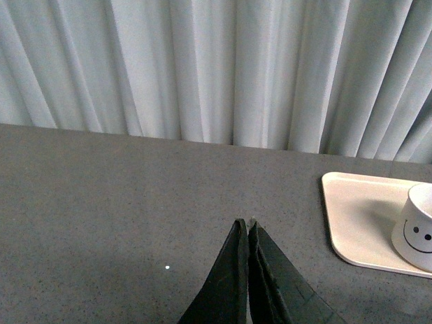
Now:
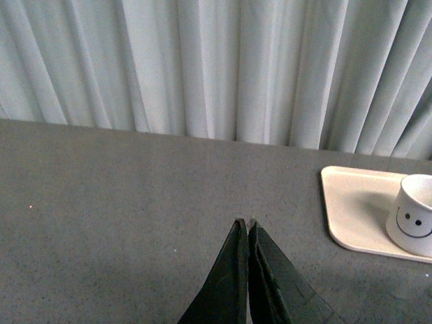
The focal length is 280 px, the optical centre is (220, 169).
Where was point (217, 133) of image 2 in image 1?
[212, 137]
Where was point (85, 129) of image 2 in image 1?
[76, 134]
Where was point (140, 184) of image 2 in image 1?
[132, 193]
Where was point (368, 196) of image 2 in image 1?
[373, 205]
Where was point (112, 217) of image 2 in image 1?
[100, 231]
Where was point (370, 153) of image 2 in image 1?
[372, 157]
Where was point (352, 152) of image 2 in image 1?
[354, 156]
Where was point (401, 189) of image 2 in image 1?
[409, 200]
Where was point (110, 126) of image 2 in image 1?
[101, 130]
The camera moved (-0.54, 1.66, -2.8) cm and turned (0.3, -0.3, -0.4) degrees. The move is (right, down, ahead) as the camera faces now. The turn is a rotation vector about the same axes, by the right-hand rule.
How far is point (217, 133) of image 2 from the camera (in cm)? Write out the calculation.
Match in image 1: (212, 137)
Lens distortion: small
Corrected for the turn = (212, 137) rotated by (-0.3, 0.3, 0.4) degrees = (214, 138)
Disparity in y = 138 - 133 = 5 px, too small to triangulate
Estimated depth ~ 74.0 cm
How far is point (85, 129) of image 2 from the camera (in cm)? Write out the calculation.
Match in image 1: (76, 134)
Lens distortion: small
Corrected for the turn = (76, 134) rotated by (-0.3, 0.3, 0.4) degrees = (78, 135)
Disparity in x = 78 - 85 = -7 px, too small to triangulate
Estimated depth ~ 77.7 cm
